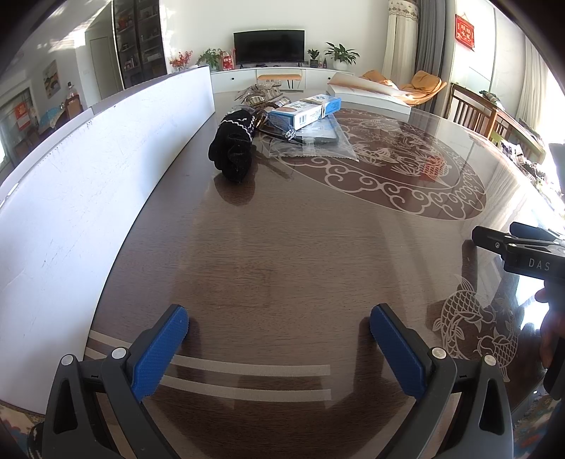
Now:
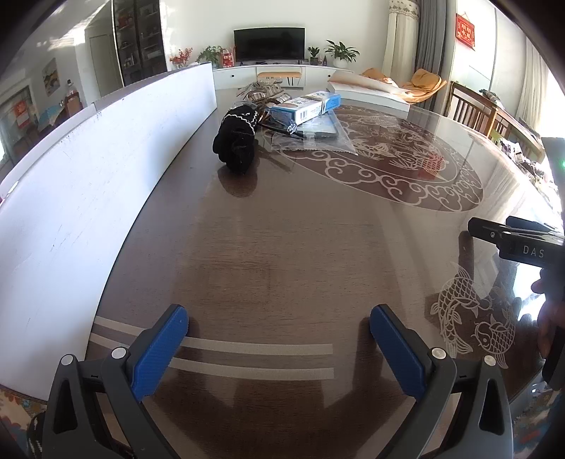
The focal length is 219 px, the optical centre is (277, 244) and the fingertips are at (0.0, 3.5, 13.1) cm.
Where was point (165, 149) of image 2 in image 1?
[160, 155]
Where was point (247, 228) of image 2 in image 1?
[244, 240]
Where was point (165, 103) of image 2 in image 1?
[161, 108]
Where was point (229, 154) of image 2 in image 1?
[225, 161]
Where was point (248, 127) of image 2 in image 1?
[244, 134]
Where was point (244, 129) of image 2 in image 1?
[240, 135]
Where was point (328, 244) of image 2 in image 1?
[328, 258]
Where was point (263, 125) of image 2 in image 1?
[261, 130]
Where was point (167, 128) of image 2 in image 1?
[163, 133]
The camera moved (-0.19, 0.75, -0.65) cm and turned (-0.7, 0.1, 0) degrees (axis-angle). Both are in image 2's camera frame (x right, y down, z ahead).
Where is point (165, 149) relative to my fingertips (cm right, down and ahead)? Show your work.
Same point in image 1: (160, 155)
Lens distortion: too large to triangulate
Depth by eye: about 20.9 cm
Right of the camera: about -12.8 cm
Down from the camera: about -10.9 cm
From the fingertips = (right, down, depth) - fingertips = (-12.8, -10.9, 20.9) - (0.0, 3.5, 13.1) = (-12.8, -14.4, 7.8) cm
Between the fingers? no
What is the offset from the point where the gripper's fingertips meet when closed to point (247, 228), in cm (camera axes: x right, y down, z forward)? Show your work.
Same point in image 1: (244, 240)
Lens distortion: small
With the camera's turn undone = (244, 240) rotated by (0.7, -0.1, 0) degrees = (244, 237)
Disparity in y = 237 - 228 = 9 px, too small to triangulate
Depth by eye: about 16.1 cm
Right of the camera = (x - centre x) * depth / focal length = (247 - 277) * 16.1 / 219 = -2.2 cm
Down from the camera = (y - centre y) * depth / focal length = (228 - 244) * 16.1 / 219 = -1.2 cm
From the fingertips = (right, down, depth) - fingertips = (-2.2, -1.2, 16.1) - (0.0, 3.5, 13.1) = (-2.2, -4.7, 3.0) cm
Between the fingers? no
